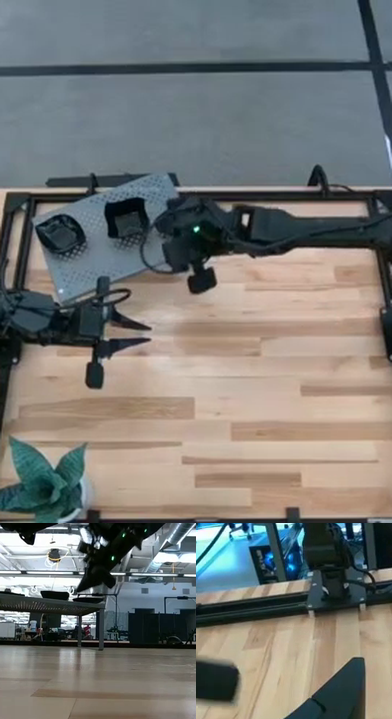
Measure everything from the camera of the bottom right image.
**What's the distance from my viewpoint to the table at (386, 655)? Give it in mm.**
Looks like 506 mm.

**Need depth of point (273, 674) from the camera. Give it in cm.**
53.3 cm or so.

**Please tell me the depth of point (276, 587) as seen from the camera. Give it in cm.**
The depth is 83.3 cm.

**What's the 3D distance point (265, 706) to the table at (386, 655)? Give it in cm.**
roughly 20.2 cm

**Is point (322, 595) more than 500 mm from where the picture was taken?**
Yes.

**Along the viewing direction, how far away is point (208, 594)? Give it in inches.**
It's about 34.4 in away.

